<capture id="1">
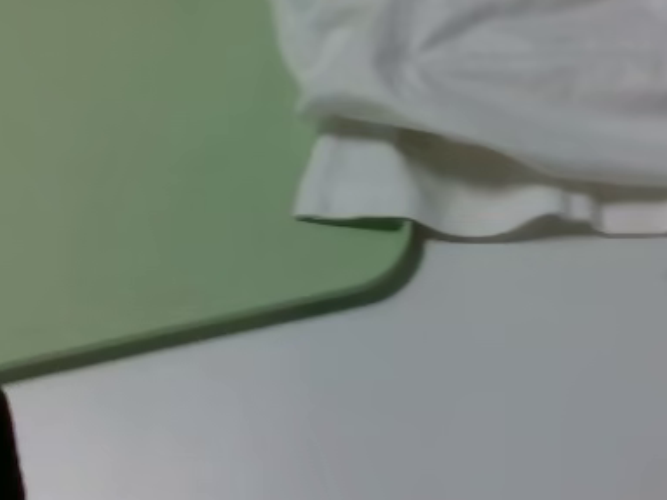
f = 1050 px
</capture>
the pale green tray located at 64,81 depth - 52 cm
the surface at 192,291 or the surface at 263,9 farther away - The surface at 263,9
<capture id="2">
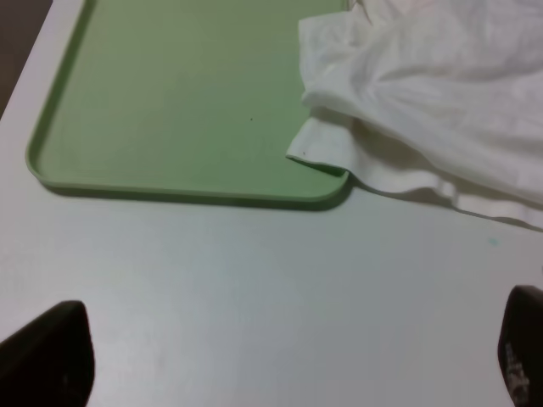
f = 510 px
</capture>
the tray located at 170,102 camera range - 45 cm
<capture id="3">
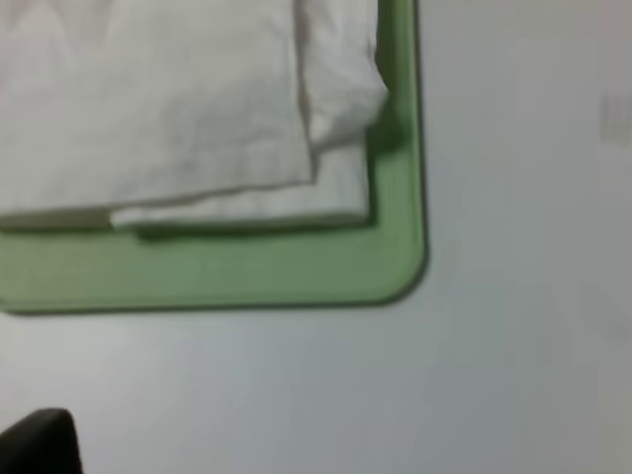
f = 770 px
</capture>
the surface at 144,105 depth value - 45 cm
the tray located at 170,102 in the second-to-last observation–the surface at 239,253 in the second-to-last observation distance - 16 cm
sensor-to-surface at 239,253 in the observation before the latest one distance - 37 cm
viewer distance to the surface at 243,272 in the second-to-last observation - 37 cm
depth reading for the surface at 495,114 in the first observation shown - 49 cm
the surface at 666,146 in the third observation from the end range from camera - 48 cm
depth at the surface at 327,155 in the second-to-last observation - 41 cm
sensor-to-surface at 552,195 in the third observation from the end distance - 48 cm
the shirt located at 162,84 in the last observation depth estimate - 45 cm
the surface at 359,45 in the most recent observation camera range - 44 cm
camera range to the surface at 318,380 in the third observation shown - 42 cm
